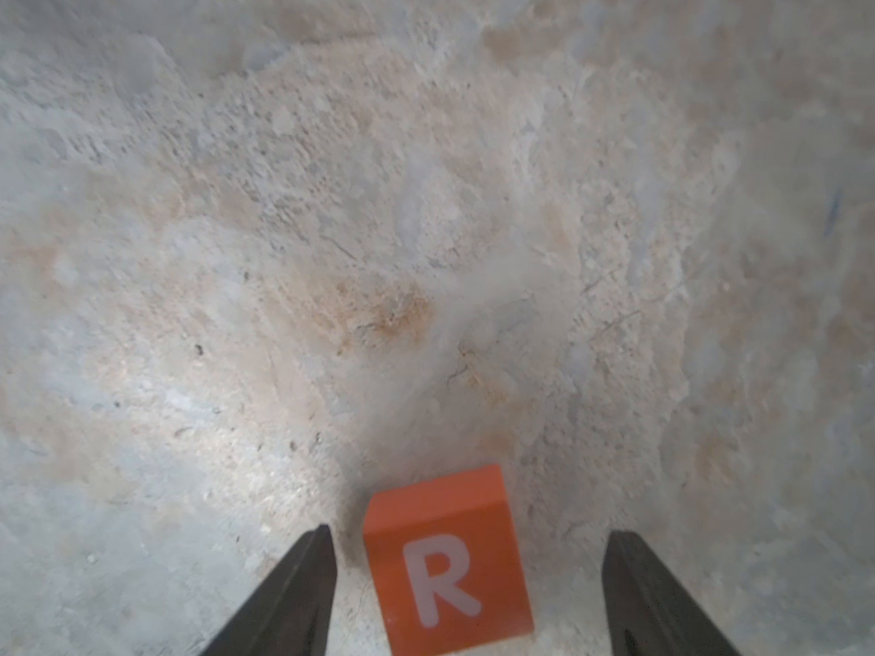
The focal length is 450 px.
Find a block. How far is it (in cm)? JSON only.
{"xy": [439, 528], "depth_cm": 9.3}
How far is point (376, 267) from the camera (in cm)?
10.4
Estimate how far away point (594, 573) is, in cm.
11.2
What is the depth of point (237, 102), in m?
0.100
